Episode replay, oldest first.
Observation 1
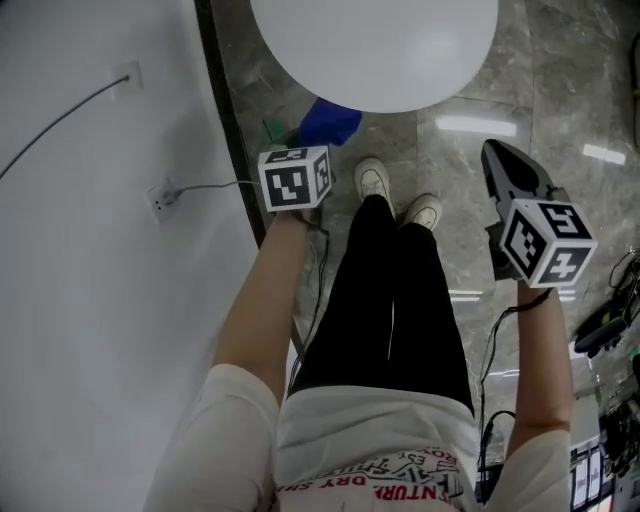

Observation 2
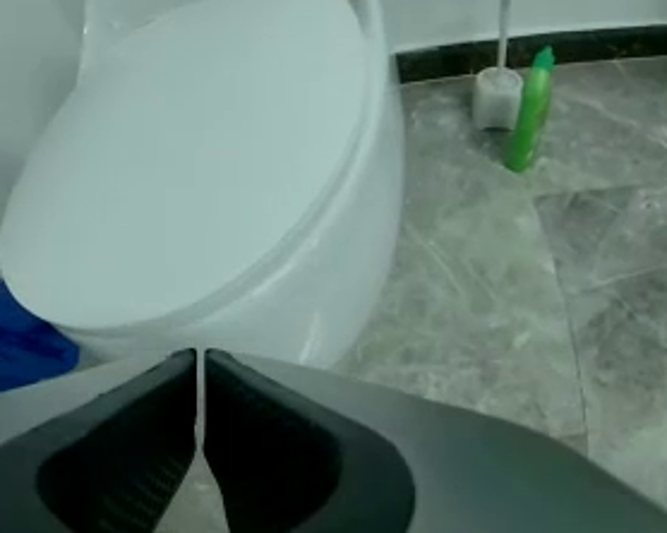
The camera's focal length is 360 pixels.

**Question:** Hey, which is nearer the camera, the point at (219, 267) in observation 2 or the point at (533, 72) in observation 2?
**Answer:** The point at (219, 267) in observation 2 is closer to the camera.

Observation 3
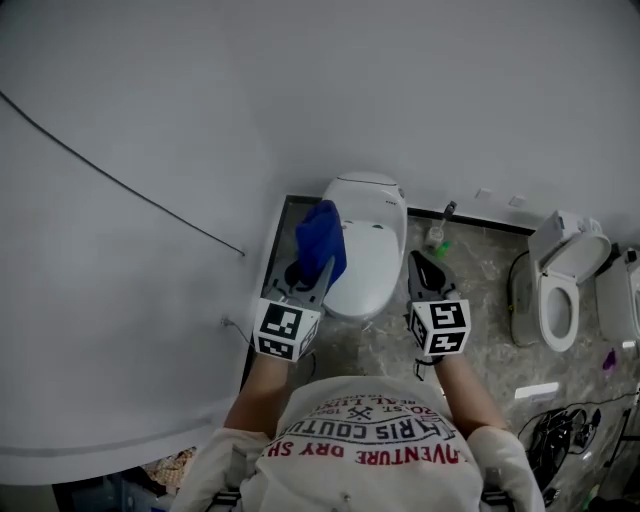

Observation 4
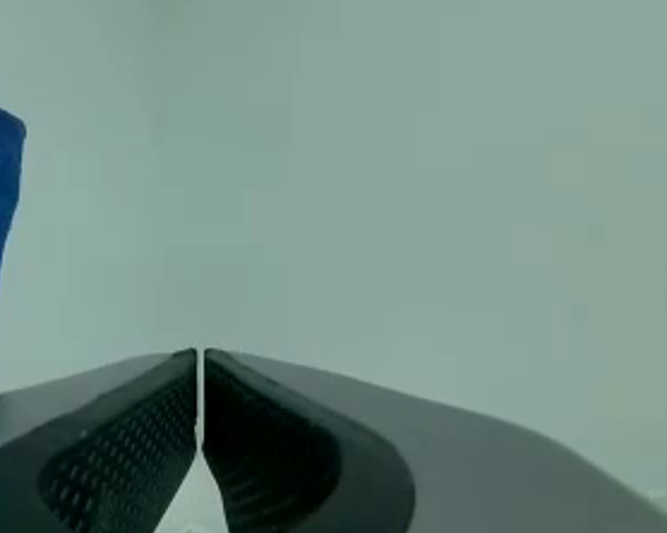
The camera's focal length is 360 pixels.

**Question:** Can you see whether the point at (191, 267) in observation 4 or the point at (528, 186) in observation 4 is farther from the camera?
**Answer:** The point at (191, 267) in observation 4 sits farther back.

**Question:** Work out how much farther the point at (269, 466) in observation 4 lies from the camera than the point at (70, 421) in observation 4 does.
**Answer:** Depth difference is 2.8 centimetres.

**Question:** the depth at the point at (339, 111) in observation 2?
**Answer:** Roughly 25.4 centimetres.

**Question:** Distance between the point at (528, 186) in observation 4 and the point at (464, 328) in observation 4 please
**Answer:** approx 35.1 centimetres

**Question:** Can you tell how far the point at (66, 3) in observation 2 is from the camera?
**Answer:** Around 60.5 centimetres.

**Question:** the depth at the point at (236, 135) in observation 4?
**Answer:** I'd estimate 93.0 centimetres.

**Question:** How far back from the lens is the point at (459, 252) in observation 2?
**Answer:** 67.4 centimetres or so.

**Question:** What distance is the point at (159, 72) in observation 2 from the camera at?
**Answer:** Around 30.6 centimetres.

